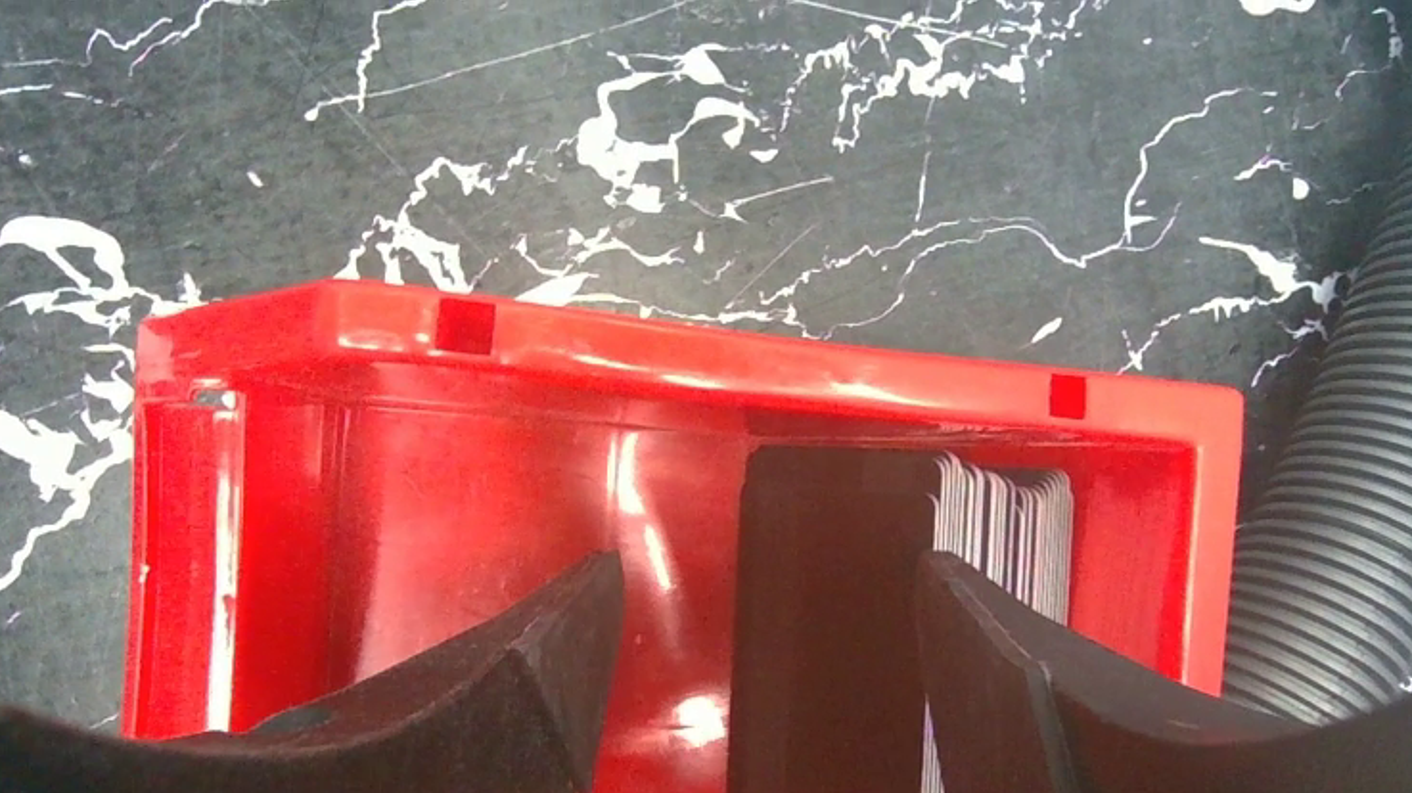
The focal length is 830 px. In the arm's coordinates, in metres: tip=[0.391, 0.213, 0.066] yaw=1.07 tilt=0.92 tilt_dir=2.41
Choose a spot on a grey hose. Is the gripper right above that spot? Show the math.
Grey hose: pixel (1359, 527)
Where the gripper would land: (713, 549)
Offset right in the image ≈ 0.151 m
Offset up in the image ≈ 0.003 m
Image right, in the arm's axes = (cos(yaw), sin(yaw)) = (cos(1.07), sin(1.07)) = (0.480, 0.877)
Image up, in the arm's axes = (-sin(yaw), cos(yaw)) = (-0.877, 0.480)
Move = offset right × image right + offset up × image up = 0.151 × (0.480, 0.877) + 0.003 × (-0.877, 0.480) = (0.070, 0.134) m
Goal = tip + move = (0.391, 0.213) + (0.070, 0.134) = (0.461, 0.347) m
Distance to move = √(0.070² + 0.134²) = 0.151 m
Lined up (within 0.02 m)? 0.151 ≥ 0.02, so no
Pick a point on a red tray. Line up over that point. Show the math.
Red tray: pixel (412, 441)
Where the gripper would land: (713, 549)
Offset right in the image ≈ -0.064 m
Offset up in the image ≈ 0.025 m
Image right, in the arm's axes = (cos(yaw), sin(yaw)) = (cos(1.07), sin(1.07)) = (0.480, 0.877)
Image up, in the arm's axes = (-sin(yaw), cos(yaw)) = (-0.877, 0.480)
Move = offset right × image right + offset up × image up = -0.064 × (0.480, 0.877) + 0.025 × (-0.877, 0.480) = (-0.053, -0.044) m
Goal = tip + move = (0.391, 0.213) + (-0.053, -0.044) = (0.338, 0.169) m
Distance to move = √((-0.053)² + (-0.044)²) = 0.069 m
Lined up already (within 0.02 m)? 0.069 ≥ 0.02, so no
